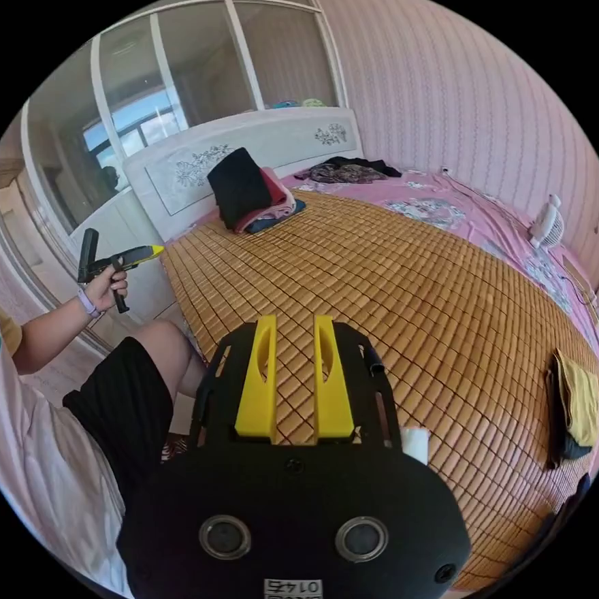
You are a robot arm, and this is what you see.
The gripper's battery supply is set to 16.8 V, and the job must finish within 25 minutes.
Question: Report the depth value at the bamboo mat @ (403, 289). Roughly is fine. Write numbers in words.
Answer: Thirty-seven centimetres

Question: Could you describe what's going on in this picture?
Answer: A person in dark shorts sits beside a bed, holding a black and yellow gripper tool, while another gripper with yellow fingers points over the bed. The bed is covered with a woven mat and a pink floral sheet, with folded clothes lying on it. Behind it are a white headboard, glass panels and a pink striped wall.

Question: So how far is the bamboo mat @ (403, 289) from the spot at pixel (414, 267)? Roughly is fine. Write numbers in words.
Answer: Nine centimetres

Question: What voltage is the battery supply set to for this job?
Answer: 16.8 V

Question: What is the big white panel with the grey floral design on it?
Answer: It is the headboard of the bed.

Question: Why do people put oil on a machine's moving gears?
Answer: Oil reduces friction, so the gears run smoothly and wear out more slowly.

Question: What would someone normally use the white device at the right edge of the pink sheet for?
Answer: Blowing air to keep cool

